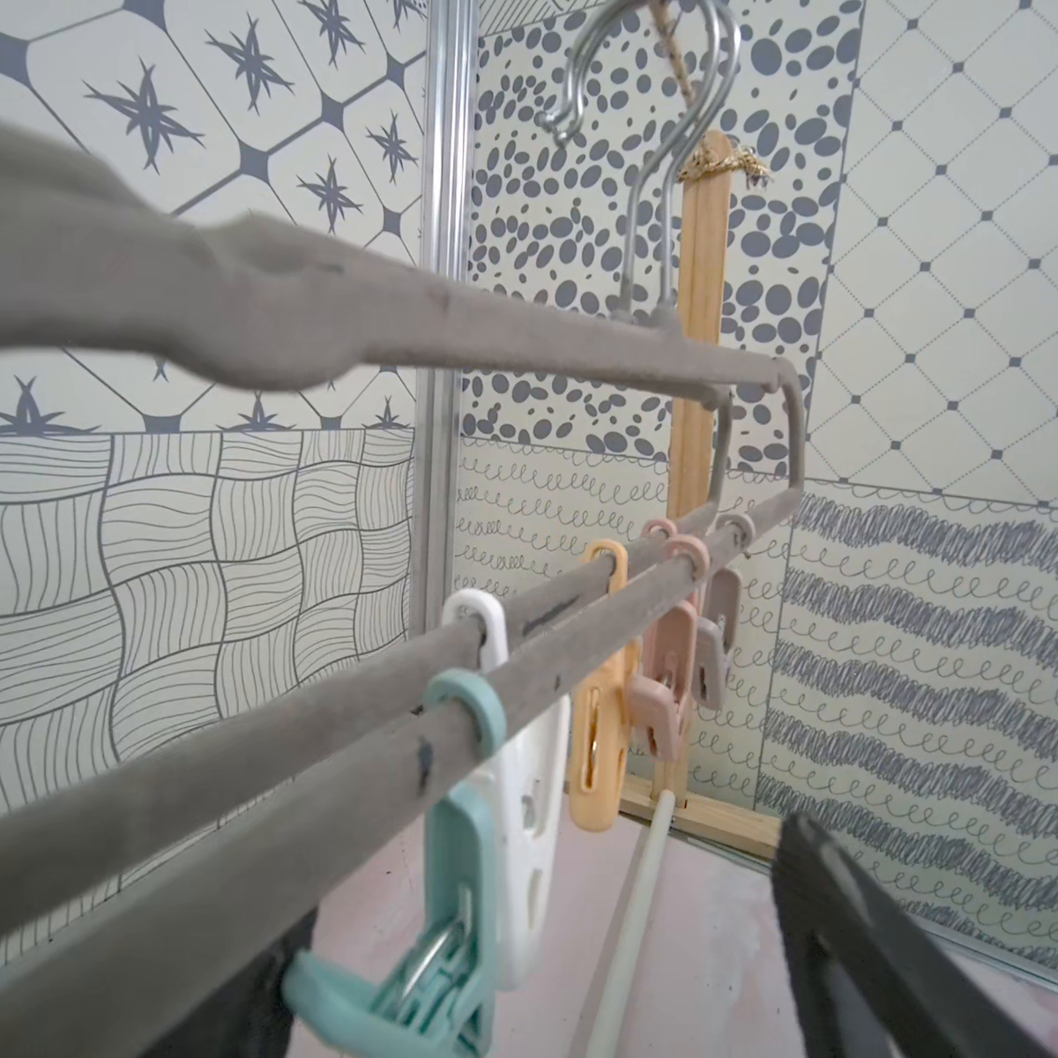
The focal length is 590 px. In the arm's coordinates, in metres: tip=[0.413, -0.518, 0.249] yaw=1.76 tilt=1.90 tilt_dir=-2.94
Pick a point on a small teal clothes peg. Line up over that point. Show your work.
Small teal clothes peg: pixel (425, 1016)
Where the gripper would land: (546, 849)
Error right in the image ≈ -0.018 m
Error up in the image ≈ -0.005 m
Image right, in the arm's axes = (cos(yaw), sin(yaw)) = (cos(1.76), sin(1.76)) = (-0.188, 0.982)
Image up, in the arm's axes = (-sin(yaw), cos(yaw)) = (-0.982, -0.188)
Move = error right * image right + error up * image up = -0.018 * (-0.188, 0.982) + (-0.005) * (-0.982, -0.188) = (0.008, -0.017) m
Goal = tip + move = (0.413, -0.518) + (0.008, -0.017) = (0.421, -0.535) m
Distance to move = sqrt(0.008^2 + (-0.017)^2) = 0.019 m
Already lined up (within 0.02 m)? 0.019 < 0.02, so yes
